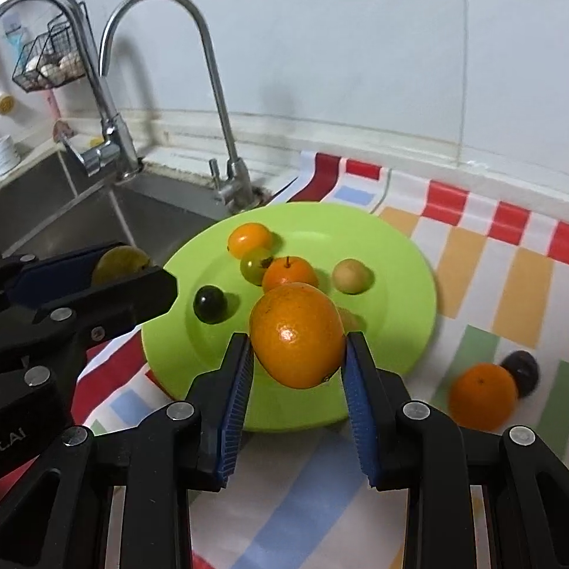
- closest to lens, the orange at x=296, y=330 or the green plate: the orange
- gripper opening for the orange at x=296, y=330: 30 millimetres
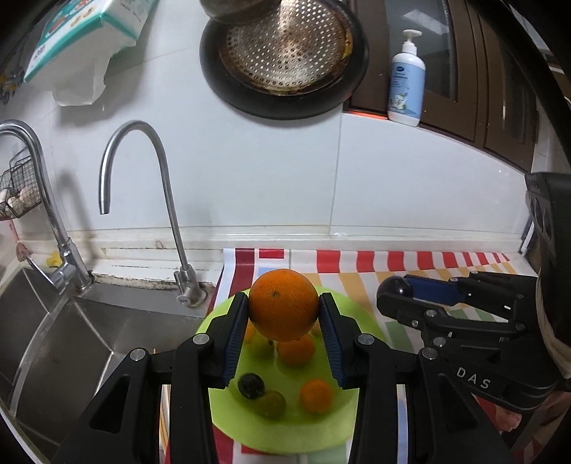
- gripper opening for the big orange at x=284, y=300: 37 millimetres
